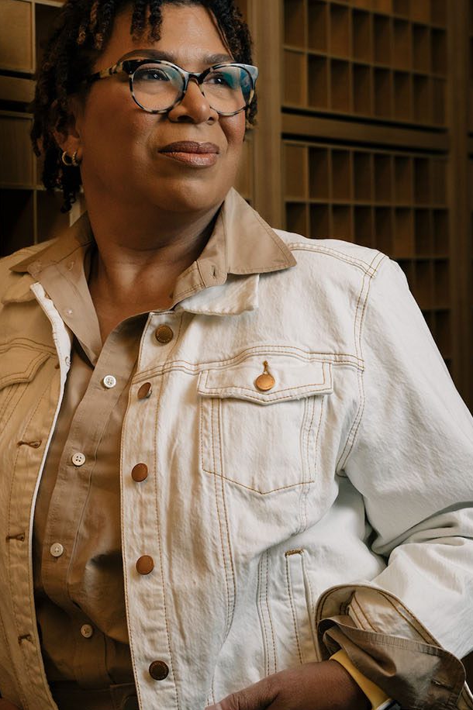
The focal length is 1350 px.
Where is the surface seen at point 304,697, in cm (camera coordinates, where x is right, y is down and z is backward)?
(8, 40, -162)

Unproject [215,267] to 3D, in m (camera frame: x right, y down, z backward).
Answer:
(-0.03, -0.11, -1.68)

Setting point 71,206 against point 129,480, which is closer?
point 129,480

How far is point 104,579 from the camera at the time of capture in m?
1.62

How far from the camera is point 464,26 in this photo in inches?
119

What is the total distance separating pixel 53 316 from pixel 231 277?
0.75 ft

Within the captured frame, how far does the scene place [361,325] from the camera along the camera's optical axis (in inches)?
65.5

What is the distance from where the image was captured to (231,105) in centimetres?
172

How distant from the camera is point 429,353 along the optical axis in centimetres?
172

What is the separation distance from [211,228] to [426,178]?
123 centimetres

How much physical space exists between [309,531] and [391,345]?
0.82 ft

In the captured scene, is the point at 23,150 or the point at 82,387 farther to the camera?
the point at 23,150

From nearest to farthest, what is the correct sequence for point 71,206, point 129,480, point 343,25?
point 129,480
point 71,206
point 343,25

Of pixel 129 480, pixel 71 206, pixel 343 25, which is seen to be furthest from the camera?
pixel 343 25

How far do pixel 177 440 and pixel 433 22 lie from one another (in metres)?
1.64

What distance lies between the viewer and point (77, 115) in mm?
1826

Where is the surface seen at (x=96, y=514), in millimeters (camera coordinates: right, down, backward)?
(-168, 190, -1628)

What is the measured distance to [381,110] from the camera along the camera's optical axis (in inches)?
110

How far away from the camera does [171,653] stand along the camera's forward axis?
1.56m

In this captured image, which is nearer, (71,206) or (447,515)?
(447,515)

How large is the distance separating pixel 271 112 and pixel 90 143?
759 millimetres

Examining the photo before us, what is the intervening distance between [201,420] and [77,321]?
0.75ft

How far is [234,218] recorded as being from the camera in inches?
69.5
